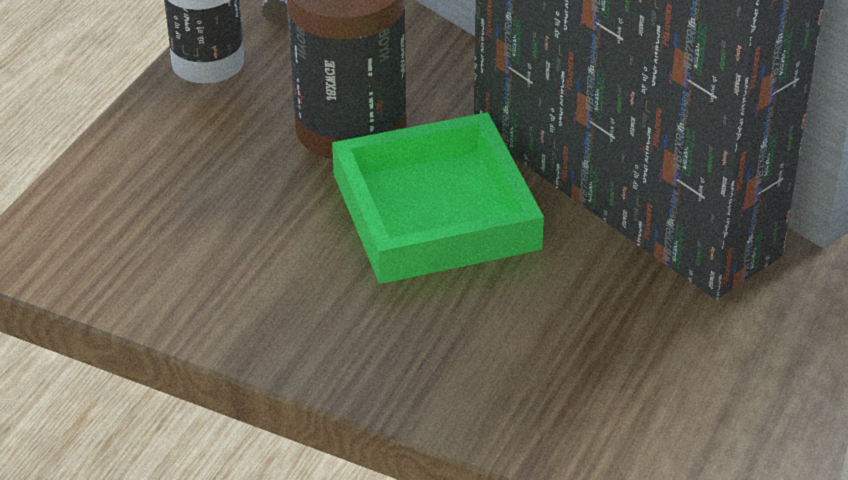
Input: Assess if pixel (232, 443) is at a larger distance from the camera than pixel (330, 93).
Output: Yes
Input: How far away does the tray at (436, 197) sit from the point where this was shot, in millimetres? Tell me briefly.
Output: Roughly 1013 mm.
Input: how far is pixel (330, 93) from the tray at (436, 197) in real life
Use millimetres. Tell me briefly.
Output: 80 mm
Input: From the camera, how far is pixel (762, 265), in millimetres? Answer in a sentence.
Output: I'd estimate 970 mm.
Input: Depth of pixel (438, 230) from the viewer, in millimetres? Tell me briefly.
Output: Maybe 963 mm.
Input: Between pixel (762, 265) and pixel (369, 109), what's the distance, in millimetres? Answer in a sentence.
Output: I'd say 226 mm.
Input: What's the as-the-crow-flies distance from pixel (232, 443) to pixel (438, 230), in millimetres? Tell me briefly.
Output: Approximately 1201 mm.
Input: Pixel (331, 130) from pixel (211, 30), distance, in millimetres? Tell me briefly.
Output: Roughly 101 mm.
